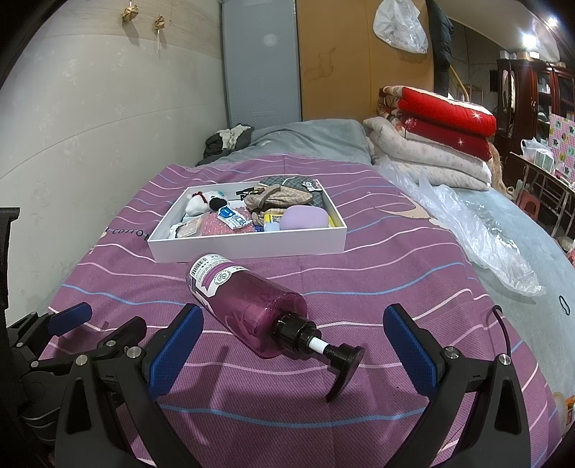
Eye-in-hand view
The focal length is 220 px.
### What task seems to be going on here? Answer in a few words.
Apparently picking up the purple bottle

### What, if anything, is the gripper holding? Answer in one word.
Nothing

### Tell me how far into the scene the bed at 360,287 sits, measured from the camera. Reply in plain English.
That's 22.1 centimetres.

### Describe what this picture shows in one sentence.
A black gripper with blue pads reaches over a bed with a striped purple sheet, where a dark purple bottle with a black nozzle lies in front of a white box of assorted items.

